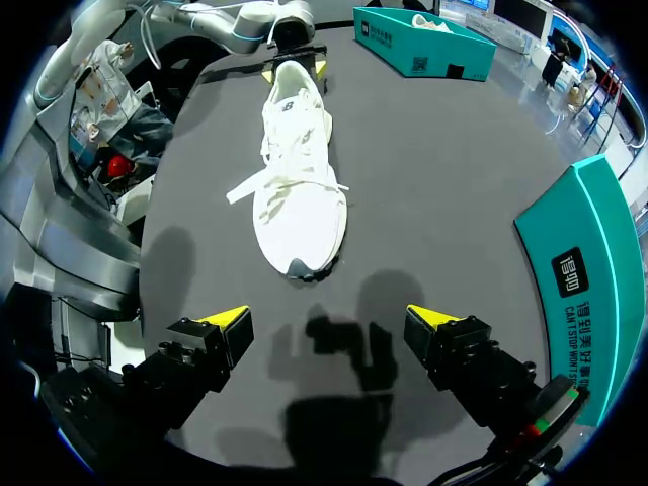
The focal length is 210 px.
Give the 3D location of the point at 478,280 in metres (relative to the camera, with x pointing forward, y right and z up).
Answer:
(0.211, 0.186, -0.058)

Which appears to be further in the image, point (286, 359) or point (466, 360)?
point (286, 359)

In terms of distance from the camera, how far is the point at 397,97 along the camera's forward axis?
353mm

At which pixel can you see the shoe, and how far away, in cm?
(297, 167), 21.5 cm

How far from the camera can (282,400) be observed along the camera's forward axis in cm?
18.6

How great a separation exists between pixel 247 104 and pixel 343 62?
286 mm

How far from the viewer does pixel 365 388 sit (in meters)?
0.184

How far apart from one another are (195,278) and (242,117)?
1.092 ft

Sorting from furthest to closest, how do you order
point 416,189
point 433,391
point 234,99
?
point 234,99, point 416,189, point 433,391

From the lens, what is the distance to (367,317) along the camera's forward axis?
8.50 inches

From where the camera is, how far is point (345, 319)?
0.218 metres

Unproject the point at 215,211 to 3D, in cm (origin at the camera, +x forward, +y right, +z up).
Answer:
(29.4, -16.9, 3.5)

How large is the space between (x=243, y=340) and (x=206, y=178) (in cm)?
32.3

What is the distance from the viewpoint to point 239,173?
1.036 ft

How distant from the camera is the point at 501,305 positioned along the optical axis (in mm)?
192

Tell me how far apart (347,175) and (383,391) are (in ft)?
0.900

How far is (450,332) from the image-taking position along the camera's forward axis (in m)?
0.069

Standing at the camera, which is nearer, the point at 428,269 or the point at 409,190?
the point at 428,269
